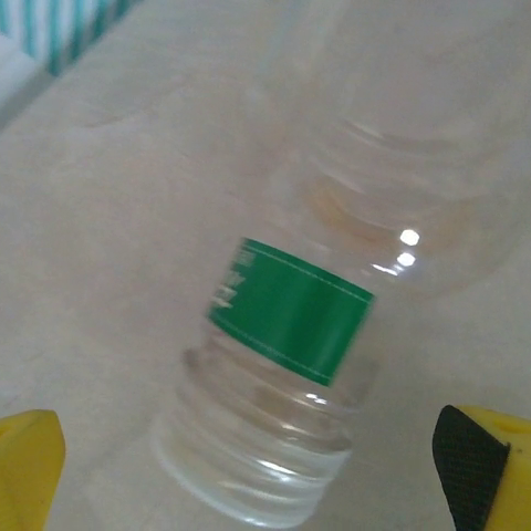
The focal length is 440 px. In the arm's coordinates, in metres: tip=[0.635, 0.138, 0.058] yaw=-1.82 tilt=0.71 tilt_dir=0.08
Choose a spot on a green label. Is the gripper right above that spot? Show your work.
Green label: at (293, 312)
Where the gripper would land: (248, 430)
Offset right in the image: about 0.014 m
Offset up in the image: about 0.023 m
Image right, in the arm's axes = (cos(yaw), sin(yaw)) = (cos(-1.82), sin(-1.82)) = (-0.247, -0.969)
Image up, in the arm's axes = (-sin(yaw), cos(yaw)) = (0.969, -0.247)
Move = offset right * image right + offset up * image up = 0.014 * (-0.247, -0.969) + 0.023 * (0.969, -0.247) = (0.019, -0.019) m
New position = tip + move = (0.635, 0.138) + (0.019, -0.019) = (0.654, 0.119) m
Distance to move = sqrt(0.019^2 + (-0.019)^2) = 0.027 m
Lined up (within 0.02 m)? 0.027 >= 0.02, so no
